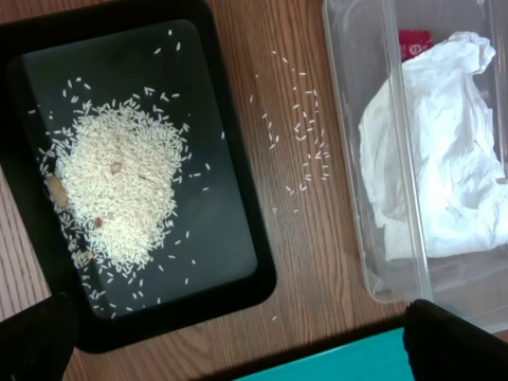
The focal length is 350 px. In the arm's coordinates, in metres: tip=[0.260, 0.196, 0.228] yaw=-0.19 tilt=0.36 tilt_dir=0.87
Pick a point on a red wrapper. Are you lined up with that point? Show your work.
Red wrapper: pixel (416, 42)
Going straight down, the gripper lands at: (196, 191)
Error right in the picture: about 0.185 m
Error up in the picture: about 0.132 m
Picture right, in the arm's axes = (cos(yaw), sin(yaw)) = (cos(-0.19), sin(-0.19)) = (0.982, -0.189)
Picture up, in the arm's axes = (-sin(yaw), cos(yaw)) = (0.189, 0.982)
Move = error right * picture right + error up * picture up = 0.185 * (0.982, -0.189) + 0.132 * (0.189, 0.982) = (0.207, 0.095) m
Target = tip + move = (0.260, 0.196) + (0.207, 0.095) = (0.467, 0.291) m
Distance to move = sqrt(0.207^2 + 0.095^2) = 0.228 m
Lined up (within 0.02 m)? 0.228 >= 0.02, so no
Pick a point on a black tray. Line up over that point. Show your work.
Black tray: pixel (94, 42)
Going straight down, the gripper lands at: (196, 191)
Error right in the picture: about -0.085 m
Error up in the picture: about 0.129 m
Picture right, in the arm's axes = (cos(yaw), sin(yaw)) = (cos(-0.19), sin(-0.19)) = (0.982, -0.189)
Picture up, in the arm's axes = (-sin(yaw), cos(yaw)) = (0.189, 0.982)
Move = error right * picture right + error up * picture up = -0.085 * (0.982, -0.189) + 0.129 * (0.189, 0.982) = (-0.059, 0.143) m
Target = tip + move = (0.260, 0.196) + (-0.059, 0.143) = (0.201, 0.339) m
Distance to move = sqrt((-0.059)^2 + 0.143^2) = 0.155 m
Lined up before the move (within 0.02 m)? 0.155 >= 0.02, so no
